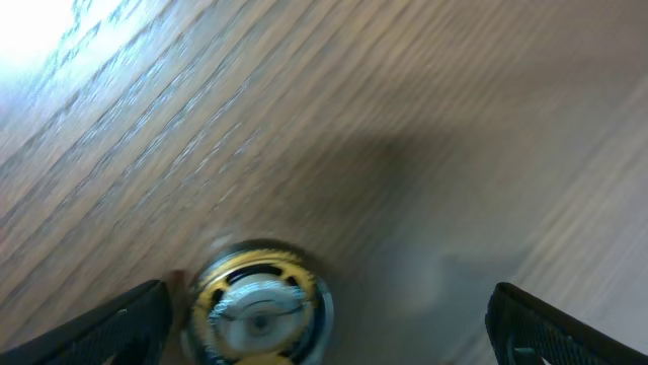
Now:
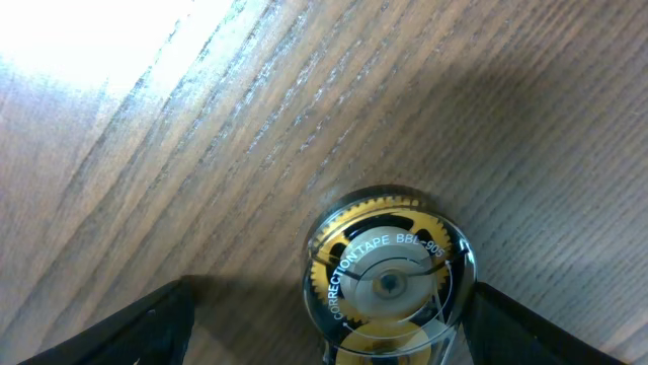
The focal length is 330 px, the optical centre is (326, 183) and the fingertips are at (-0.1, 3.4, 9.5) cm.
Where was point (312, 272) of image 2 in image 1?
[194, 316]
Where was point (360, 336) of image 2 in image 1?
out of view
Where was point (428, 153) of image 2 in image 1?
[296, 212]
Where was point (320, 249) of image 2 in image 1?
[199, 296]
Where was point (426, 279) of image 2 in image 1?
[293, 317]
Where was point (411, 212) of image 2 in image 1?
[282, 262]
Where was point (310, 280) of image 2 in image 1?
[192, 323]
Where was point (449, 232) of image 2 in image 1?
[312, 278]
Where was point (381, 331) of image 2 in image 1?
[254, 363]
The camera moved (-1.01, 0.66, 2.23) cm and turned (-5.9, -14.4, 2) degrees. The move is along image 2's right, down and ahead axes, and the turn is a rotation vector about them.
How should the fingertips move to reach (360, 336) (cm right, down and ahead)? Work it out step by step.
Same point in image 1: out of view, so can't triangulate
Estimated depth: about 9.7 cm
Right of the camera = (x - centre x) * depth / focal length = (360 - 326) * 9.7 / 330 = 1.0 cm
Down from the camera = (y - centre y) * depth / focal length = (336 - 183) * 9.7 / 330 = 4.5 cm
From the fingertips = (right, down, depth) - fingertips = (1.0, 4.5, 9.7) - (-0.1, 3.4, 9.5) = (1.1, 1.1, 0.2) cm
If I closed now, would that point be between the fingertips? maybe
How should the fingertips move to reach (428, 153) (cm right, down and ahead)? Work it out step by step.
Same point in image 1: (296, 212)
Lens distortion: small
Without the rotation = (296, 212) rotated by (5.9, 14.4, -2) degrees = (380, 177)
Parallax in x = 380 - 428 = -48 px
Pixels from centre = 380 - 326 = 54 px
Depth = (focal length * move right - pixels from centre * move ahead) / parallax = (330 * (-1.01) - 54 * 2.23) / (-48) = (-333.3 - 120.42) / (-48) = -453.72 / (-48) = 9.5 cm
Right of the camera = (x - centre x) * depth / focal length = (428 - 326) * 9.5 / 330 = 2.9 cm
Down from the camera = (y - centre y) * depth / focal length = (153 - 183) * 9.5 / 330 = -0.9 cm
From the fingertips = (right, down, depth) - fingertips = (2.9, -0.9, 9.5) - (-0.1, 3.4, 9.5) = (3.0, -4.3, 0.0) cm
If I closed now, would that point be between the fingertips? no
